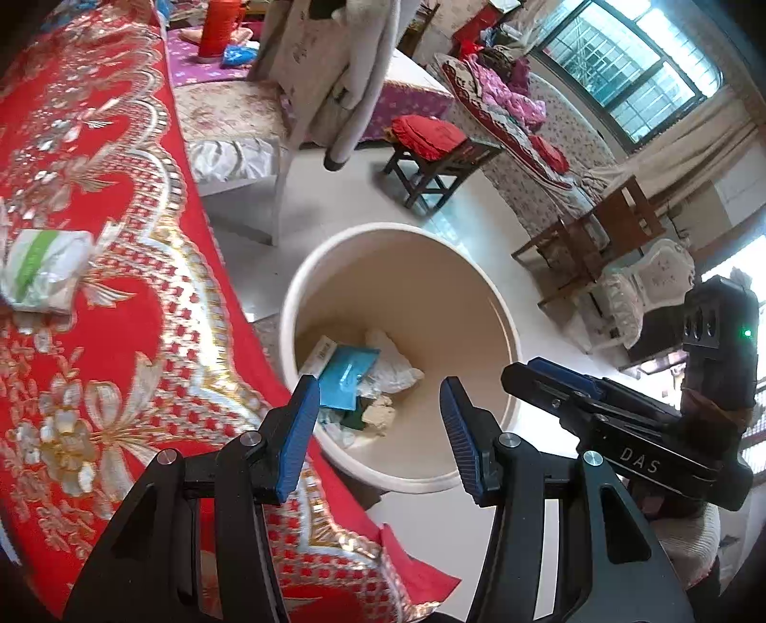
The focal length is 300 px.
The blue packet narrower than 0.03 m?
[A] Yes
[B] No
B
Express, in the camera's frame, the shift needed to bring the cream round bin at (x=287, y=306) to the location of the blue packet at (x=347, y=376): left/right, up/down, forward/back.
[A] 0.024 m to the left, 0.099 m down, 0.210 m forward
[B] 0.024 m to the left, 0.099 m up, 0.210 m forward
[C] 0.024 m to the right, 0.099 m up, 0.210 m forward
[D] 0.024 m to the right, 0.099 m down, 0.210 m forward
D
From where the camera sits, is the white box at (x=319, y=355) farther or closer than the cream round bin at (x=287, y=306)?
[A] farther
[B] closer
A
